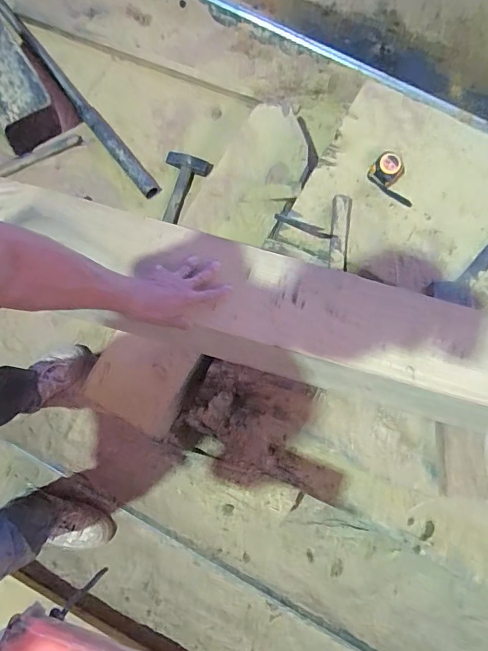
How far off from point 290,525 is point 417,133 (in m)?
1.094

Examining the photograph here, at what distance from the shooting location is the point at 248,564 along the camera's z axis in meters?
1.166

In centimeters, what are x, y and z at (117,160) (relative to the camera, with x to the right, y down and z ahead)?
(-40.8, -52.6, 141.7)

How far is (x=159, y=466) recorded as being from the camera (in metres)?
1.223

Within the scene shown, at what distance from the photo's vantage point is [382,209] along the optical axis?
44.35 inches

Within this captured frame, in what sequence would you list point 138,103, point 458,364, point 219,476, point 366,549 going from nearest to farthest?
point 458,364 → point 219,476 → point 366,549 → point 138,103

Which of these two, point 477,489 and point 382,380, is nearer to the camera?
point 382,380

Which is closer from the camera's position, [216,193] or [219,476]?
[219,476]

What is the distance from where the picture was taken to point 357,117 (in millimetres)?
1167

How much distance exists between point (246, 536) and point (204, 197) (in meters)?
0.977

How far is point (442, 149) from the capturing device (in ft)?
3.868

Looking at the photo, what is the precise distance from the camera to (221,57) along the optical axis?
1619 mm

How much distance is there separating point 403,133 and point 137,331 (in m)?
0.837

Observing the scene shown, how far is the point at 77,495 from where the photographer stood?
3.845 ft

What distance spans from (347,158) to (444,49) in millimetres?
967

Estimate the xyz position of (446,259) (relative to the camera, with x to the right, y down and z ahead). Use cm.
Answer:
(48.2, -15.6, 109.0)

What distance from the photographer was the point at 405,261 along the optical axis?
1.087 m

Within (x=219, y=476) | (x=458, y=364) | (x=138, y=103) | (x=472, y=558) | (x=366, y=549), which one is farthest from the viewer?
(x=138, y=103)

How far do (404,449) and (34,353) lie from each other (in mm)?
1060

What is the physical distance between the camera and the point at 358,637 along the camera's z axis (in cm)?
113.7

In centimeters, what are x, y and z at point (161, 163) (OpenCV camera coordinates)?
(-27.7, -53.8, 147.9)

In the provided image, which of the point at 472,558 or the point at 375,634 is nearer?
the point at 472,558

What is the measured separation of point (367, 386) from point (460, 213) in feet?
1.961
